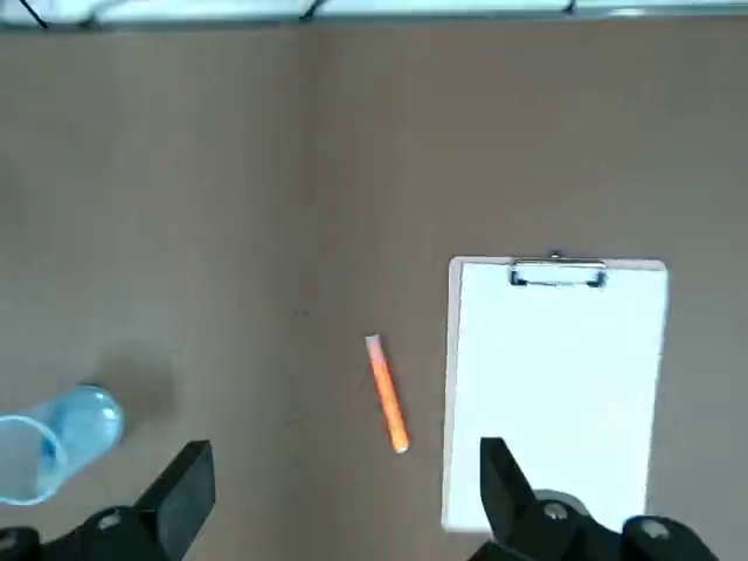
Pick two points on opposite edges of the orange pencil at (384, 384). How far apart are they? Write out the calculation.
Actual size: about 13.4 cm
Endpoints: (371, 336), (403, 452)
Size in pixels = sqrt((403 - 371)^2 + (452 - 336)^2) = 120 px
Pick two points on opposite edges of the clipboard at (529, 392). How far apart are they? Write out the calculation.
Actual size: about 22.1 cm
Endpoints: (446, 390), (654, 397)
Size in pixels = sqrt((654 - 446)^2 + (397 - 390)^2) = 208 px
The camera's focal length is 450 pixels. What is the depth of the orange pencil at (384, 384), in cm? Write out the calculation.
Depth = focal length * actual size / size in pixels = 450 * 13.4 / 120 = 50.2 cm
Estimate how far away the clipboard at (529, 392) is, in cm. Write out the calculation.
Depth = focal length * actual size / size in pixels = 450 * 22.1 / 208 = 47.8 cm
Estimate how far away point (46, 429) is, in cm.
42.5
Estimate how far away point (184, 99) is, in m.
0.483
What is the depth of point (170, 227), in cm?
49.8
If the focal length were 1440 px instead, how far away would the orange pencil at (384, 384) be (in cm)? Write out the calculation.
Depth = focal length * actual size / size in pixels = 1440 * 13.4 / 120 = 160.8 cm
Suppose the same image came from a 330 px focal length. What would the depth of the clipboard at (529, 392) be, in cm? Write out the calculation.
Depth = focal length * actual size / size in pixels = 330 * 22.1 / 208 = 35.1 cm
